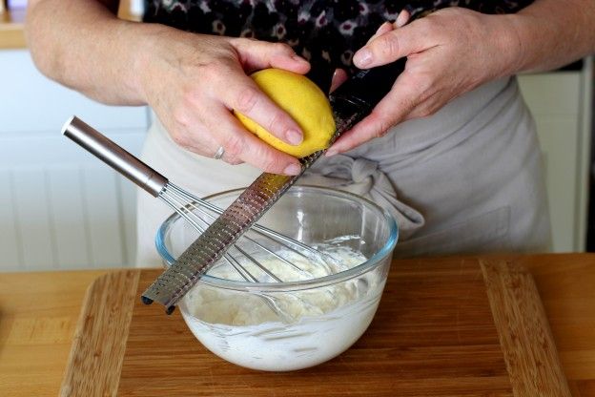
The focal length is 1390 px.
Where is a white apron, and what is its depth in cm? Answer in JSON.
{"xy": [408, 178], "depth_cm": 137.5}
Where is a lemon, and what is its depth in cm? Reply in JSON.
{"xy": [296, 107], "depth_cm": 110.9}
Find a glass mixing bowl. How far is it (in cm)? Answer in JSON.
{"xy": [297, 302], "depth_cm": 109.7}
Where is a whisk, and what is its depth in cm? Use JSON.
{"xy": [205, 214], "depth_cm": 116.6}
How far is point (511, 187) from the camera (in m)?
1.424
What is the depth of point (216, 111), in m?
1.104
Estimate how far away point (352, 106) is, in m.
1.170
